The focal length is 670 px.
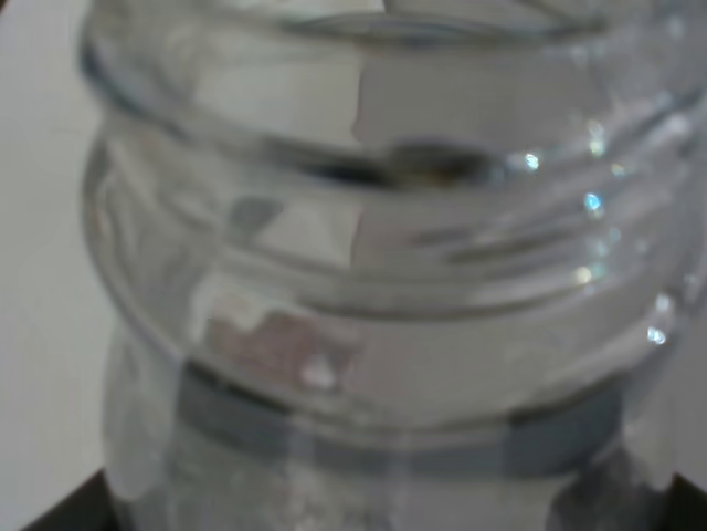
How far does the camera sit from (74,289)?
28.4 cm

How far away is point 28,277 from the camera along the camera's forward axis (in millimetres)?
261

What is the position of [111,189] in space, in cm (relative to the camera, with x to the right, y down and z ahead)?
(-10.7, -3.3, 29.5)

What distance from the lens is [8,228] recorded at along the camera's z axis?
0.819ft

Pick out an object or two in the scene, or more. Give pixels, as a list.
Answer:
- bottle (376, 278)

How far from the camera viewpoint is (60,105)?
26.1cm

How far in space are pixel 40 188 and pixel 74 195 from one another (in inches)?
0.68

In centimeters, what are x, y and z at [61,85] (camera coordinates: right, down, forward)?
(-11.2, -6.9, 25.9)

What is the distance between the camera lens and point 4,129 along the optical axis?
9.40 inches

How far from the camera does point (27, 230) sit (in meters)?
0.257

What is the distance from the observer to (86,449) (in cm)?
30.6

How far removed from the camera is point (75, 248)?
0.922ft
